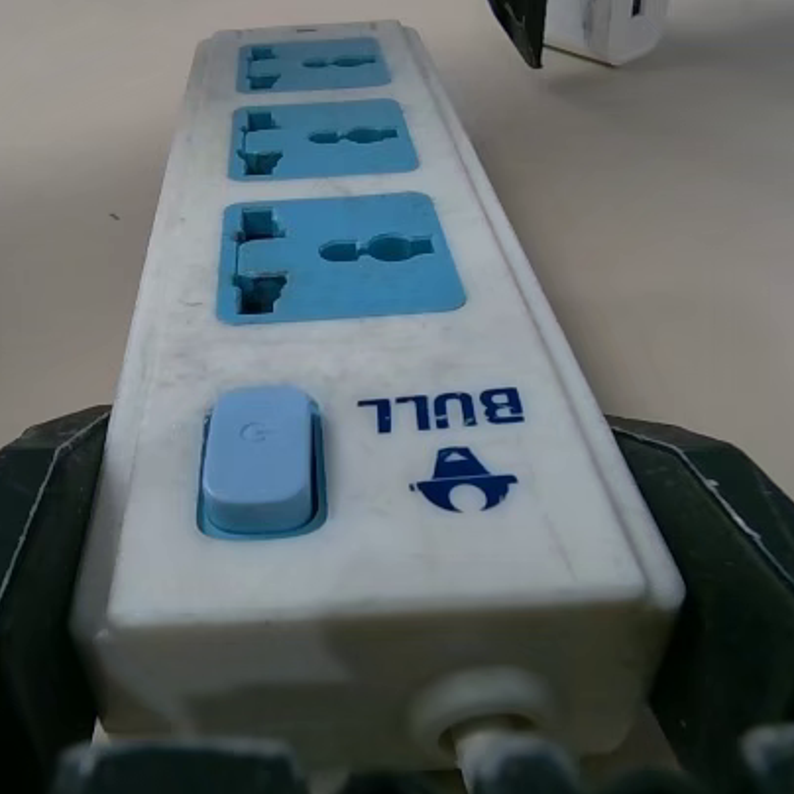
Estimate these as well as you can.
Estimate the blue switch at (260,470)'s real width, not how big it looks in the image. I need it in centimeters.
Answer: 1.0
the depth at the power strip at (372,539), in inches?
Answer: 2.7
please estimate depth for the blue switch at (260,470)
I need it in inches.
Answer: 2.8
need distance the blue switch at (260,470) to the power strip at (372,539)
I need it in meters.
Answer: 0.012
